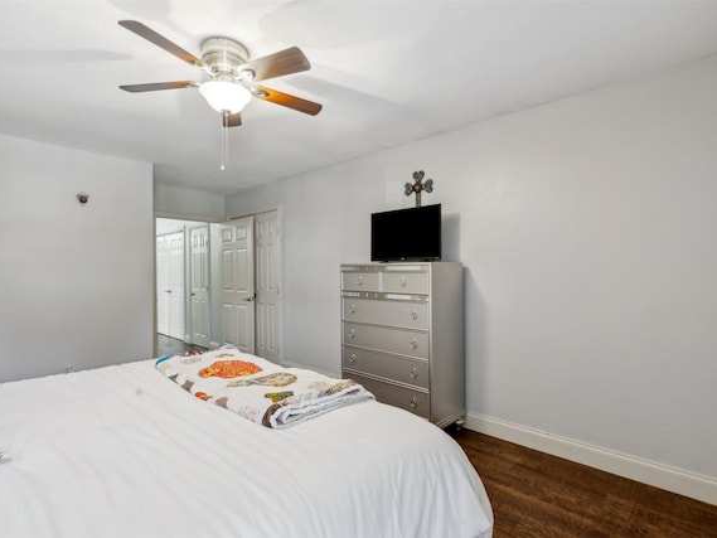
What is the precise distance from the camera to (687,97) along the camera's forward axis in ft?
7.11

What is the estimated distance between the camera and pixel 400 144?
3509mm

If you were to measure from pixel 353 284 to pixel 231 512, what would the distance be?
239cm

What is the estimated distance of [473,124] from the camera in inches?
119

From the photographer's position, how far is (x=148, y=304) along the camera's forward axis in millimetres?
4004

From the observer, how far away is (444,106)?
2693mm

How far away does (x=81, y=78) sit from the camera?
2.28 meters

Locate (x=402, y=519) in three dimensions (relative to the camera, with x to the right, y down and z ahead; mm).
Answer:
(138, 785, 1190)

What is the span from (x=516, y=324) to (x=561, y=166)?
1.15m

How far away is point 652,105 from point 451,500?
2.48 metres

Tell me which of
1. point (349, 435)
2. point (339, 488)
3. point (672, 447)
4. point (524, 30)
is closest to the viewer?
point (339, 488)

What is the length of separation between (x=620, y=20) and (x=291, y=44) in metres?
1.58

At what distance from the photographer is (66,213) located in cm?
354

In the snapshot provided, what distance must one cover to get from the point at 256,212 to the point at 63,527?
4447mm

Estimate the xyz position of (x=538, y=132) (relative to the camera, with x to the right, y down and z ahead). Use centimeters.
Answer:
(128, -97, 272)

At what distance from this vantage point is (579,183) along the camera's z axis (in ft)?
8.33

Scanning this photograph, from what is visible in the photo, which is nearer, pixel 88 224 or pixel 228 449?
pixel 228 449

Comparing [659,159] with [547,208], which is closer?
[659,159]

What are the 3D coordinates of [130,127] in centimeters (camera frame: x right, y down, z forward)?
(-183, -113, 304)

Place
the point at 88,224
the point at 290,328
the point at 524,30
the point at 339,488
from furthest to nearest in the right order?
the point at 290,328 → the point at 88,224 → the point at 524,30 → the point at 339,488

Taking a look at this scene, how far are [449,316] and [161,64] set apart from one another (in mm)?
2463

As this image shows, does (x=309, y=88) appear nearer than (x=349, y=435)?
No

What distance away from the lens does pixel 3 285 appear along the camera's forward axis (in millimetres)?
3220
